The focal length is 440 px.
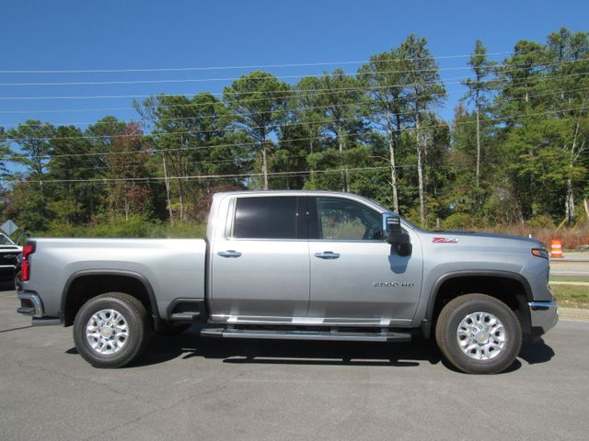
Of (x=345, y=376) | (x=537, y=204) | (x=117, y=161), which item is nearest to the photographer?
(x=345, y=376)

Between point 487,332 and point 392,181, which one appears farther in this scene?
point 392,181

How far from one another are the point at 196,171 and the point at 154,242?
182 feet

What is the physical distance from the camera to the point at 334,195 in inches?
211

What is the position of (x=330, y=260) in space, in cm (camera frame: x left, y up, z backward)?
(-41, -45, -497)

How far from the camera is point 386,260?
493 centimetres

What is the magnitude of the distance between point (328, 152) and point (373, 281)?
43806 millimetres

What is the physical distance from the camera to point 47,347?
20.3ft

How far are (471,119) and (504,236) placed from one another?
147 feet

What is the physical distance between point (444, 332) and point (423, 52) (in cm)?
4260

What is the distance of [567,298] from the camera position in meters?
8.95

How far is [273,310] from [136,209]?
191ft

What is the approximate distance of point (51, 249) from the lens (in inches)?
206

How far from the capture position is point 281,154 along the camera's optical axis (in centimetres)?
5225

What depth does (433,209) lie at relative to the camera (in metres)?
43.0

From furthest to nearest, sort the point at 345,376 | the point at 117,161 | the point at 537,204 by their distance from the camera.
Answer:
1. the point at 117,161
2. the point at 537,204
3. the point at 345,376

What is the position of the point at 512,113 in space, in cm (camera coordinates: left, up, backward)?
(-2157, 1062, -4406)

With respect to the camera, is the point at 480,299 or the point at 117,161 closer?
the point at 480,299

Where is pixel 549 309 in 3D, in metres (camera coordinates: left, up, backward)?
(-2.79, -0.97, -4.86)

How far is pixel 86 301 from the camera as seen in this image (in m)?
5.40

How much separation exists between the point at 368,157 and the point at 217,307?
4267cm

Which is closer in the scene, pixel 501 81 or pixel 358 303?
pixel 358 303

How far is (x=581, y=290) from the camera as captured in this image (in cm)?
978
